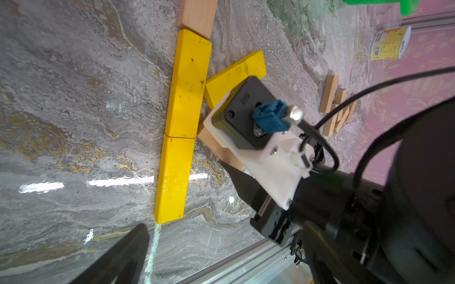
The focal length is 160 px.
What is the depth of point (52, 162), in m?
0.119
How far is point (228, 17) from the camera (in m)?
0.173
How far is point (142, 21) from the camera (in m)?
0.129
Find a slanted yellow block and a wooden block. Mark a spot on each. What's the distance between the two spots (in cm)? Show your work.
Slanted yellow block: pixel (177, 147), depth ≈ 15.9 cm
Wooden block: pixel (196, 11), depth ≈ 13.8 cm
Gap in the image plane ≈ 11.4 cm
Depth gap = 15.9 − 13.8 = 2.1 cm
Total distance = √(gap in the image plane² + depth gap²) = √(11.4² + 2.1²) = 11.6 cm
